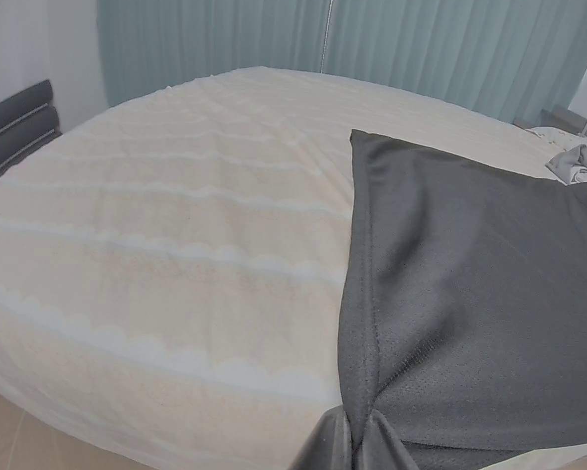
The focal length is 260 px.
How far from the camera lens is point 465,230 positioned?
20.0 cm

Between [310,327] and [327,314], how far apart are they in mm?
13

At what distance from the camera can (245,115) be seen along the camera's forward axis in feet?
1.478

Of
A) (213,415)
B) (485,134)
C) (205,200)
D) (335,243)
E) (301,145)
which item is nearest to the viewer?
(213,415)

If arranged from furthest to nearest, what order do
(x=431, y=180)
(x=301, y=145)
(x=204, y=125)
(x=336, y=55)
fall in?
(x=336, y=55)
(x=204, y=125)
(x=301, y=145)
(x=431, y=180)

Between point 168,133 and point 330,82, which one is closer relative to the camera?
point 168,133

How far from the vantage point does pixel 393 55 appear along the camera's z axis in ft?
4.303

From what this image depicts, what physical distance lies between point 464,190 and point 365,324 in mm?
226

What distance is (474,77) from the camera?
1.246m

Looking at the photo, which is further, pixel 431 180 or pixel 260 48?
pixel 260 48

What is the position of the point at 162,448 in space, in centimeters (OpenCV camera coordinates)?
(-9.4, 13.1, 12.7)

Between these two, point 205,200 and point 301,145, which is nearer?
point 205,200

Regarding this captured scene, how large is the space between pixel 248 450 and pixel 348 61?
1.745 meters

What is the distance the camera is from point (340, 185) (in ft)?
0.864

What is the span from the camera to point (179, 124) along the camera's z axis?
416 millimetres

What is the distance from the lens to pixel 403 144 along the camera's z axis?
0.335 metres

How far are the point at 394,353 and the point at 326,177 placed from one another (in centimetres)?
20.3

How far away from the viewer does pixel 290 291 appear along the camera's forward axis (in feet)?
0.523

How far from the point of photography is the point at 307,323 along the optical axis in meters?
0.142

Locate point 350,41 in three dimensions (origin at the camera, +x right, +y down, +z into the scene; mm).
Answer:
(269, -1127, 1316)

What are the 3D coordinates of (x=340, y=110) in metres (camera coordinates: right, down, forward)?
(0.094, -0.278, 0.547)

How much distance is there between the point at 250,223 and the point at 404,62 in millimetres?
1643

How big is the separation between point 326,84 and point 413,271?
0.918m
